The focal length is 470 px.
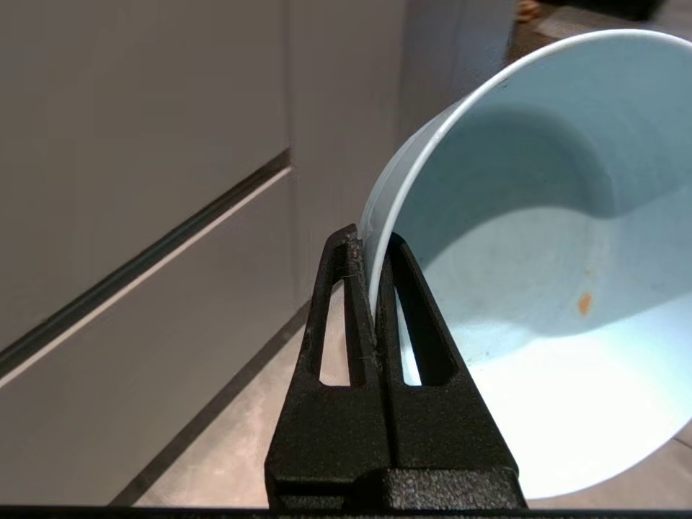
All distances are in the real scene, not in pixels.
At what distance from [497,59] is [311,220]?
69.2cm

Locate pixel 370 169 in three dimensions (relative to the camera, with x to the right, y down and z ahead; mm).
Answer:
(40, -156, 821)

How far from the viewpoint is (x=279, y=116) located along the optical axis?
53.9 cm

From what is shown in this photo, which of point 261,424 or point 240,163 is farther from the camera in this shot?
point 261,424

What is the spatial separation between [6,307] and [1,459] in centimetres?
16.3

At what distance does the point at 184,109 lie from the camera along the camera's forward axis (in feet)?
1.369

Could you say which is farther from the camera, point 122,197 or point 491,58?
point 491,58

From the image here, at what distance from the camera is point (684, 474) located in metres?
0.789

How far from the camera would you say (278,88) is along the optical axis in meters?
0.514

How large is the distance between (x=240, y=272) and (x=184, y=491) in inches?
14.56

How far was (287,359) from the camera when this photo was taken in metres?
0.876

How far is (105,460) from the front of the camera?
0.542m

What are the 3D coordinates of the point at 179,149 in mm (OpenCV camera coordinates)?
(-157, -102, 433)

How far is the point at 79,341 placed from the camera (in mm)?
427

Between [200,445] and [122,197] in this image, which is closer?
[122,197]

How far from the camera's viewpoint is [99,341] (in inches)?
17.67

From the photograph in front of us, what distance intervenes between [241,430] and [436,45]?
2.393 feet
